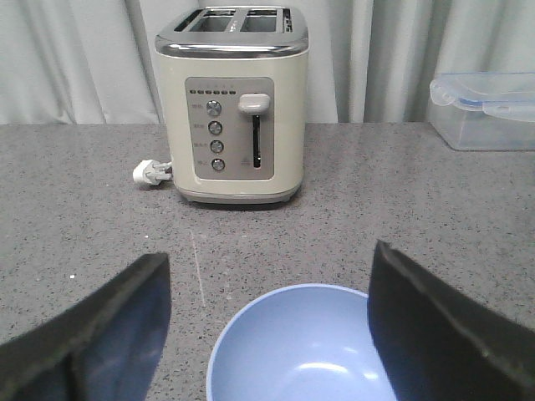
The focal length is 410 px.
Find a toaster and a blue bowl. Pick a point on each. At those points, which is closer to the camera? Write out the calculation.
Toaster: pixel (231, 105), depth ≈ 38.8 cm
Blue bowl: pixel (297, 351), depth ≈ 28.8 cm
Compare the depths: 28.8 < 38.8
Closer to the camera: blue bowl
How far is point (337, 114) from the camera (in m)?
0.67
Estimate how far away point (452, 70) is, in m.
0.65
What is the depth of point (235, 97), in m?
0.38
